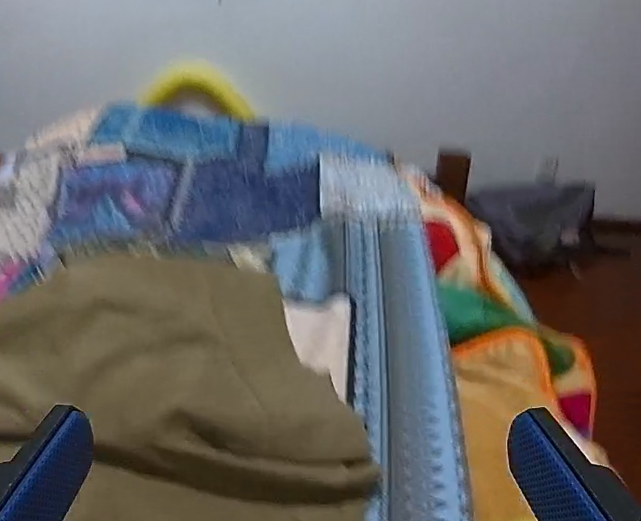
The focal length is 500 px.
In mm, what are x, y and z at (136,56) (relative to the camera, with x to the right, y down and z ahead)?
(-570, -647, 1403)

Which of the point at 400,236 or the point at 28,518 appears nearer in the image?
the point at 28,518

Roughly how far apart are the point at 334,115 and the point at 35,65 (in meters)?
1.014

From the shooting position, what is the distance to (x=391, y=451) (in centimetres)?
32.8

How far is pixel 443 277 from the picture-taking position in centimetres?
48.3

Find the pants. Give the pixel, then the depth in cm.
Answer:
(152, 451), 26.0 cm

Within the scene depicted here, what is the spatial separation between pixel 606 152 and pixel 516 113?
1.449 feet

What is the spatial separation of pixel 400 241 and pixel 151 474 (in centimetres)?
35.1

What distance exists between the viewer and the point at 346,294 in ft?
1.517

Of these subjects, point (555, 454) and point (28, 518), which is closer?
point (28, 518)

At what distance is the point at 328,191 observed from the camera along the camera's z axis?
0.601 metres

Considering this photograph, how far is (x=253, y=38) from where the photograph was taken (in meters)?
1.408

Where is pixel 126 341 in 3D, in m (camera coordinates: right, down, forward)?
(-0.128, 0.053, 0.311)

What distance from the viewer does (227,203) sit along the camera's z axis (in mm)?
653

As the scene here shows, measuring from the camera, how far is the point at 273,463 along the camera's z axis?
27.6 centimetres

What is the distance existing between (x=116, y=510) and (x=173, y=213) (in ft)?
1.543

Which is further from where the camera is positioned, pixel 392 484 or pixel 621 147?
pixel 621 147

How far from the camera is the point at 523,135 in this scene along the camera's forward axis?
63.86 inches

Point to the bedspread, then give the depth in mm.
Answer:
[410, 387], 376 mm
